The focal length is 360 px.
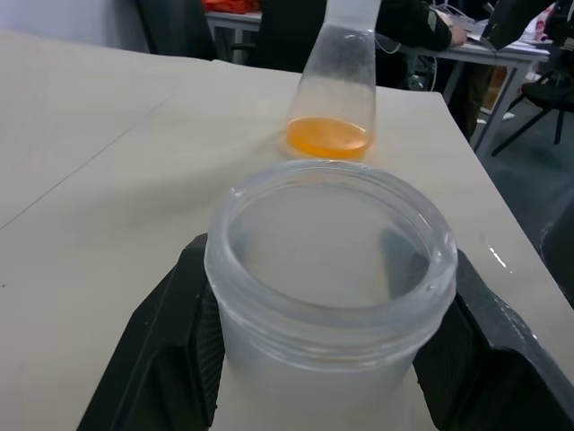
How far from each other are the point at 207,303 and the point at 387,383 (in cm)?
3.8

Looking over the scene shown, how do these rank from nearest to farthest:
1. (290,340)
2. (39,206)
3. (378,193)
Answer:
(290,340) < (378,193) < (39,206)

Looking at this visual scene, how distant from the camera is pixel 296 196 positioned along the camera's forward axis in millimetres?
81

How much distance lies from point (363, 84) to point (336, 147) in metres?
0.064

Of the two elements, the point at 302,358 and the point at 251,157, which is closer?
the point at 302,358

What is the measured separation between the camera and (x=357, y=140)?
35.0 centimetres

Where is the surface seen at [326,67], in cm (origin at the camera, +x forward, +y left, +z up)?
(32.1, -4.0, 13.8)

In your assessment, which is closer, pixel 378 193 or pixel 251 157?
pixel 378 193

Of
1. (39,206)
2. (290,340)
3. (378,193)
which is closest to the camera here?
(290,340)

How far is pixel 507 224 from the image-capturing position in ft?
1.084

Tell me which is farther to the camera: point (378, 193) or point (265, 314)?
point (378, 193)

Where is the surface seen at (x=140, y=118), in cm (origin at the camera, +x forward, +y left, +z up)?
(43.6, 17.6, 12.3)

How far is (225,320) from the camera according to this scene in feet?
0.212

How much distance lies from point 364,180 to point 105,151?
0.346 m

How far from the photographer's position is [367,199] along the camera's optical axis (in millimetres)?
80

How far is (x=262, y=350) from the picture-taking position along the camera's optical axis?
0.200ft

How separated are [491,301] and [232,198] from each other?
0.176ft

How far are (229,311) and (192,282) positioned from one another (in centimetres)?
1.1

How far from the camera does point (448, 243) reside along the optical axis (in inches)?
2.67

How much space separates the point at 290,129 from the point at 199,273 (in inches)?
12.50

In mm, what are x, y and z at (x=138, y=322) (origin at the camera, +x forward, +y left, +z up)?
(62, 25, -18)

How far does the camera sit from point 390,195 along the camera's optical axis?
0.078 meters

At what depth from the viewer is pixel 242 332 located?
6.2 cm
